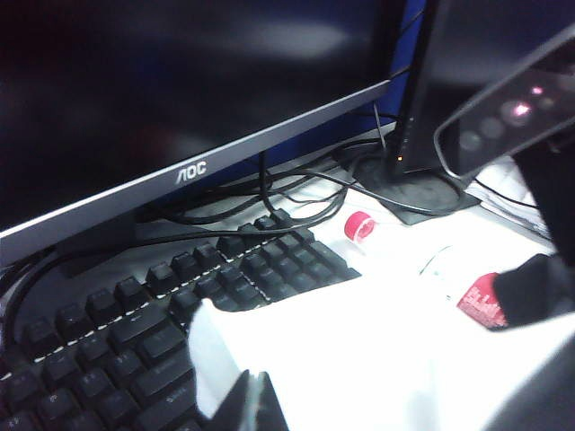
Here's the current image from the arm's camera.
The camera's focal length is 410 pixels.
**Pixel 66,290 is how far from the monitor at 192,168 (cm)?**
The distance is about 15.3cm.

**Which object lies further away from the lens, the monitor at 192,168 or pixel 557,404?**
The monitor at 192,168, by depth.

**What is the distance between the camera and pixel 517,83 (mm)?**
I'd estimate 135mm.

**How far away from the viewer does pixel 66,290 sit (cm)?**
About 31.0cm from the camera.

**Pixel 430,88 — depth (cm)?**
Its depth is about 45.8cm.

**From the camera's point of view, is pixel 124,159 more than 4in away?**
Yep.

